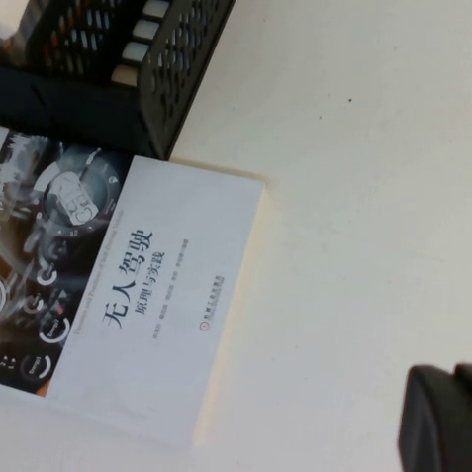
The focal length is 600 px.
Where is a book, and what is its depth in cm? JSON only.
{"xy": [69, 278], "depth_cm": 44.0}
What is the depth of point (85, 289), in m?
0.435
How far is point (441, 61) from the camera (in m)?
0.478
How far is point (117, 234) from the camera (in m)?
0.448
